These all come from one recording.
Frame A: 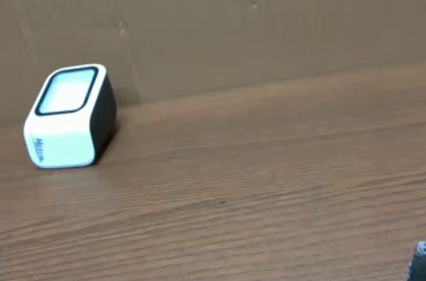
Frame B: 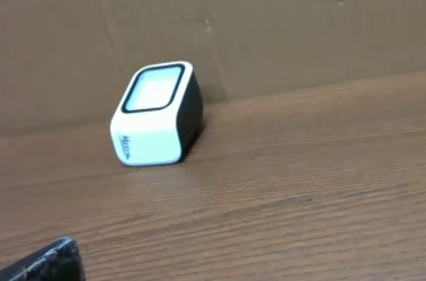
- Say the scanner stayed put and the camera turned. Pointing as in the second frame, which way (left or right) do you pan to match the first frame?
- right
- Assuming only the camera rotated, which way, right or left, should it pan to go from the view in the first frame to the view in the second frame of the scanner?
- left
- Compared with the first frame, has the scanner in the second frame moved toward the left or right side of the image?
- right
